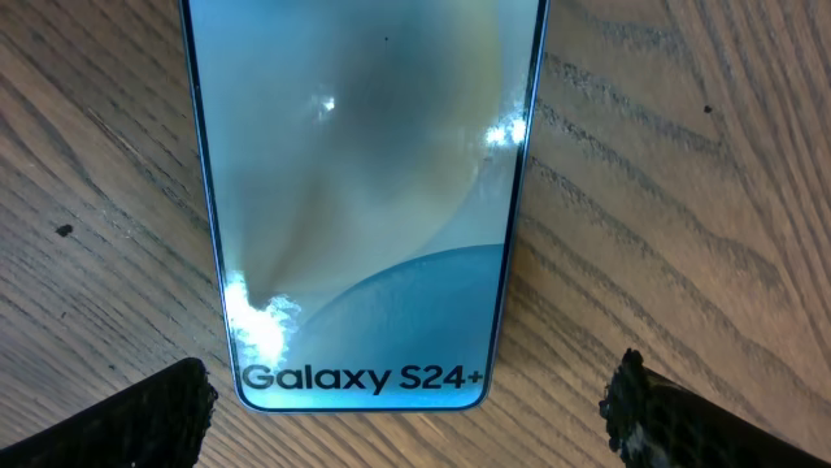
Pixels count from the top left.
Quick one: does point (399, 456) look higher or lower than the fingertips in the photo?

lower

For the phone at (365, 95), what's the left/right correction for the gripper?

0.4 inches to the left

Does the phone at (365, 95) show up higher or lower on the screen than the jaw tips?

higher

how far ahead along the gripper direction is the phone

1.1 inches

